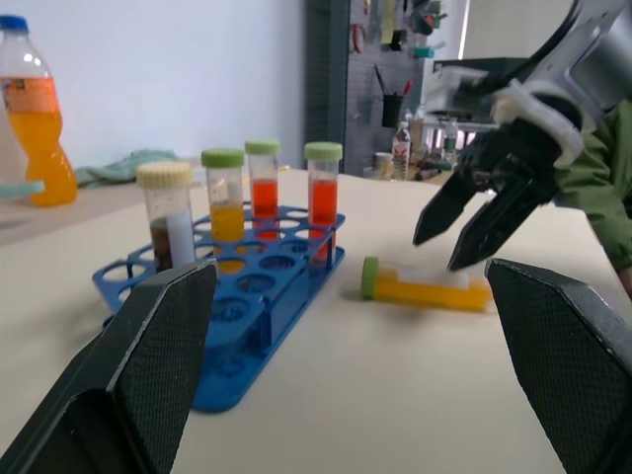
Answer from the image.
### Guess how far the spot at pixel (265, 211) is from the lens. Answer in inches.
It's 15.5 in away.

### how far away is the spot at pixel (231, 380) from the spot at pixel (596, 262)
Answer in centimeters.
Around 41.0 cm.

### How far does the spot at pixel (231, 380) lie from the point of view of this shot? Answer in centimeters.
Roughly 22.8 cm.

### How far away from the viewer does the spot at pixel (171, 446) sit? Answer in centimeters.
It's roughly 7.1 cm from the lens.

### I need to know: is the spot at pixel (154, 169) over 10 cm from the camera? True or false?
true

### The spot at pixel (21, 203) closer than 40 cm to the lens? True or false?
false

